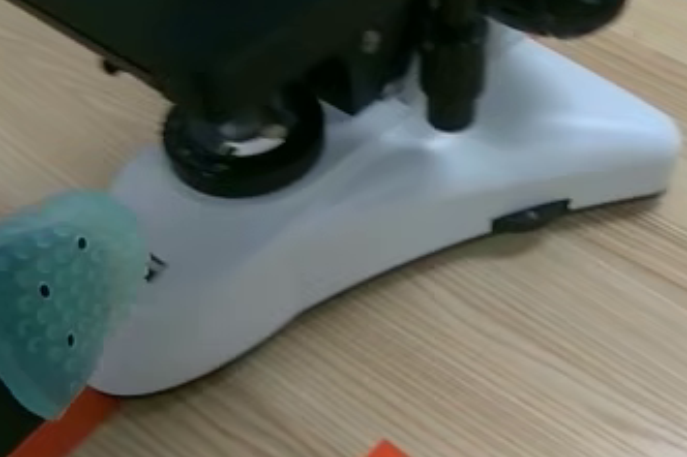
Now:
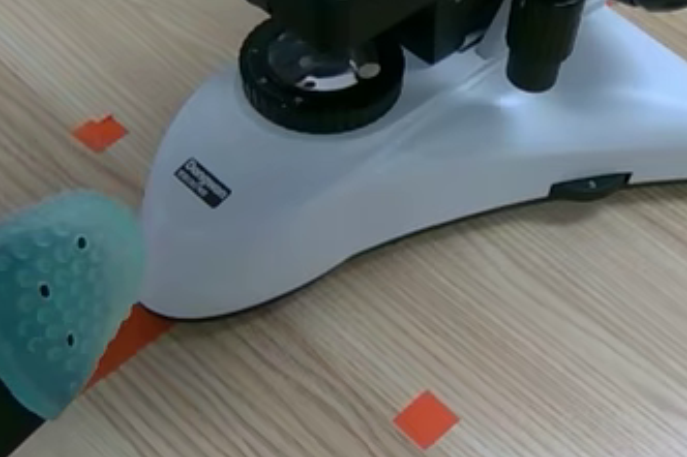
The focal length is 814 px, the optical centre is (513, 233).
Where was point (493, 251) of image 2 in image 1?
[441, 292]
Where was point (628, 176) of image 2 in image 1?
[566, 203]
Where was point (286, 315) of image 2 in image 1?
[238, 379]
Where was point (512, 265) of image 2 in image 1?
[461, 304]
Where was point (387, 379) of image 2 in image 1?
[343, 432]
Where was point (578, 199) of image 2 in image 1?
[520, 230]
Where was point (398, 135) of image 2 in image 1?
[326, 190]
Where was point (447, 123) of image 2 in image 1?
[375, 171]
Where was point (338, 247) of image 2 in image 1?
[280, 306]
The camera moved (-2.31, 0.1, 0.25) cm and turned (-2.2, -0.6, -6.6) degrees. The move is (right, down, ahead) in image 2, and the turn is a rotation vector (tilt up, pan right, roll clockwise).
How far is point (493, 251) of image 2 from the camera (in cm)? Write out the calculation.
Same point in image 1: (441, 292)
Lens distortion: small
Without the rotation = (441, 292) rotated by (2.2, 0.6, 6.6) degrees = (445, 253)
Disparity in x = 445 − 493 = -48 px
Pixels from centre = 445 − 513 = -68 px
Depth = (focal length × move right − pixels from centre × move ahead) ÷ disparity = (814 × (-2.31) − (-68) × 0.25) ÷ (-48) = (-1880.34 − (-17)) ÷ (-48) = -1863.34 ÷ (-48) = 38.8 cm
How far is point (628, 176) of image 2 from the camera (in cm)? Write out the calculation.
Same point in image 1: (566, 203)
Lens distortion: small
Without the rotation = (566, 203) rotated by (2.2, 0.6, 6.6) degrees = (580, 178)
Disparity in x = 580 − 628 = -48 px
Pixels from centre = 580 − 513 = 67 px
Depth = (focal length × move right − pixels from centre × move ahead) ÷ disparity = (814 × (-2.31) − 67 × 0.25) ÷ (-48) = (-1880.34 − 16.75) ÷ (-48) = -1897.09 ÷ (-48) = 39.5 cm
